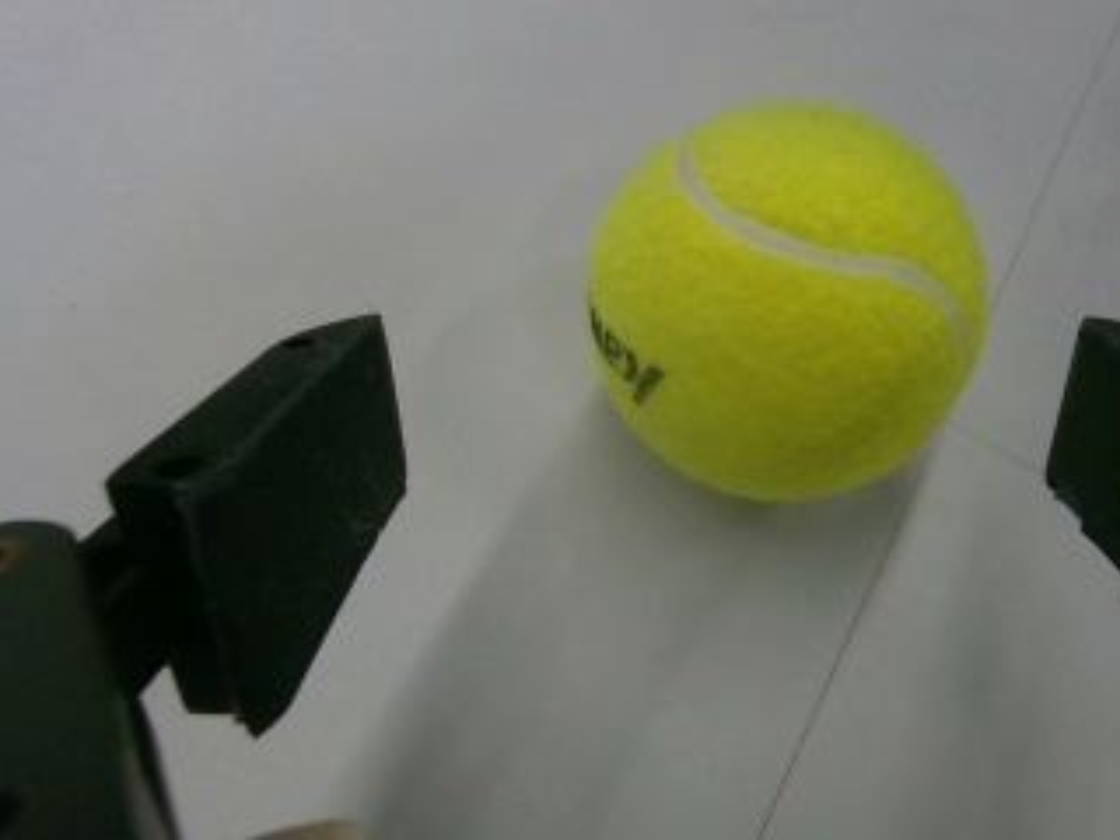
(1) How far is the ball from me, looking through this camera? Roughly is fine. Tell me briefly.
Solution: 4 in.
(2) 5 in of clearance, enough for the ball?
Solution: Yes.
